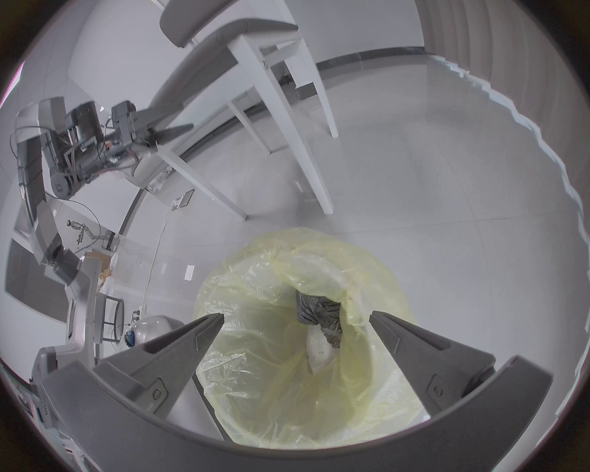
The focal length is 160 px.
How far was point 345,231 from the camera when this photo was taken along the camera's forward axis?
462 millimetres

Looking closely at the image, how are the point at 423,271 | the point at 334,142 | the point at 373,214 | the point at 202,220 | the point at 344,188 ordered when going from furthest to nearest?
the point at 202,220, the point at 334,142, the point at 344,188, the point at 373,214, the point at 423,271

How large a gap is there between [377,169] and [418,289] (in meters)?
0.42

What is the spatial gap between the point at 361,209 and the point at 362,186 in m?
0.10

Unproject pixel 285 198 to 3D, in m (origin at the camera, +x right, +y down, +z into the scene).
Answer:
(-0.039, -0.157, 0.641)

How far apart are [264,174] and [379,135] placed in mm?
591

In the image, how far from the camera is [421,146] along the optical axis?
1.537 feet

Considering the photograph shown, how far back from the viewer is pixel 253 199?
73.4cm

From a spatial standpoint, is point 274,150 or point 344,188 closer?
point 344,188

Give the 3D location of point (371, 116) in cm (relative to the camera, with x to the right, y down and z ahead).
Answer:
(41.4, -64.6, 68.1)

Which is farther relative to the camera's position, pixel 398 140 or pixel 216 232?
pixel 216 232

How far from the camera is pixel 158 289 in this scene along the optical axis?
30.11 inches

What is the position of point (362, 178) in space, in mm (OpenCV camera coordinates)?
(241, -205, 521)

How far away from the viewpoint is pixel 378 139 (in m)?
0.58

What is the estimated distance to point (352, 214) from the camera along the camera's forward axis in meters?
0.48

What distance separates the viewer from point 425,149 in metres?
0.46

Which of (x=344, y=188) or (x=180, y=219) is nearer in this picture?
(x=344, y=188)

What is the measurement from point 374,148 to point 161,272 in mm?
1351

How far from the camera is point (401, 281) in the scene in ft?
1.09

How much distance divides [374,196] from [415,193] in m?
0.13

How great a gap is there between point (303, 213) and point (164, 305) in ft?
2.88

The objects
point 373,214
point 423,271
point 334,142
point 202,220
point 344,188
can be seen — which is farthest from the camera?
point 202,220

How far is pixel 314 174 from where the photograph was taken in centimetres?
38.4
